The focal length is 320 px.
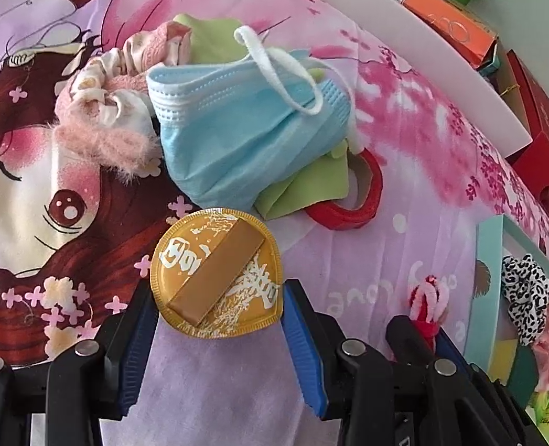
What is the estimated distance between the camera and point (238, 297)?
0.369ft

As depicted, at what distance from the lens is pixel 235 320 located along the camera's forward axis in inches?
4.36

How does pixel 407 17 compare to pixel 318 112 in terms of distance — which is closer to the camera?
pixel 318 112

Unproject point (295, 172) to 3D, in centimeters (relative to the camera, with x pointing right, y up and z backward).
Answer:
(1.1, 2.6, -16.4)

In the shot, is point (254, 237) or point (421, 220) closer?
point (254, 237)

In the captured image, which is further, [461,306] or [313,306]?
[461,306]

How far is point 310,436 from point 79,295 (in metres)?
0.14

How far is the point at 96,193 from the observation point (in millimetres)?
138

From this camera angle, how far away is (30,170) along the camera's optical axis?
0.415 ft

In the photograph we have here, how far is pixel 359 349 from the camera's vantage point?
0.08 m

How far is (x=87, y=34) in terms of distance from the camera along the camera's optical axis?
0.15 meters

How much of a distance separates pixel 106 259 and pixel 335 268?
120mm

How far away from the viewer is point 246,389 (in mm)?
139

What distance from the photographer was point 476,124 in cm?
32.8

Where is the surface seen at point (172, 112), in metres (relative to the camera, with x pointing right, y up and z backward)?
(-0.035, 0.038, -0.103)

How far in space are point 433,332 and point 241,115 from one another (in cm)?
15.8

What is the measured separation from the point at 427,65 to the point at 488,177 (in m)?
0.14
